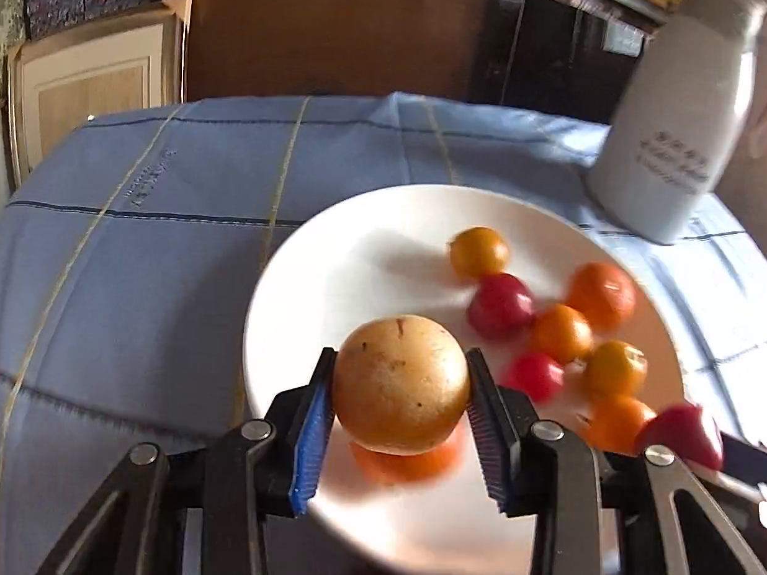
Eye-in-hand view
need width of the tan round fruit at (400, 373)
1.5 in
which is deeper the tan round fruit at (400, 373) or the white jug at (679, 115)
the white jug
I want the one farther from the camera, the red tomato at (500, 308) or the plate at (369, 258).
the plate
